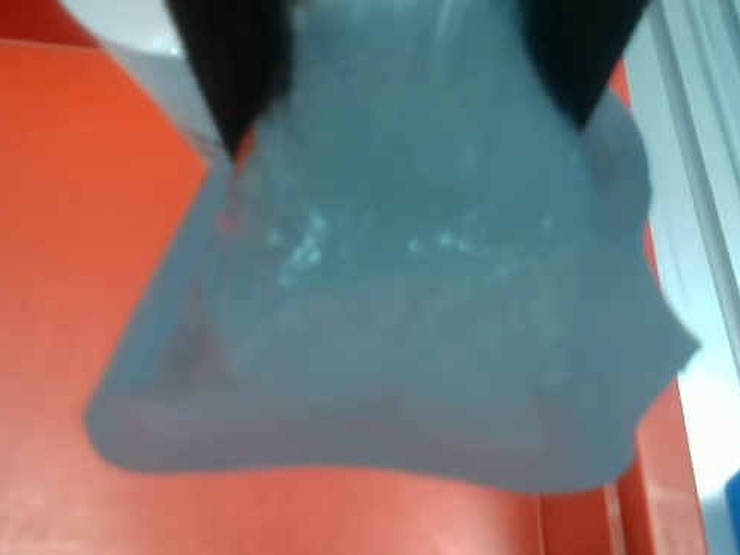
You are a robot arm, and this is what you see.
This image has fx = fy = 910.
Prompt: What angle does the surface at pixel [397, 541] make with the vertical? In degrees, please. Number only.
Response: 90

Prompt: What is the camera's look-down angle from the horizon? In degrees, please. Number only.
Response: 57

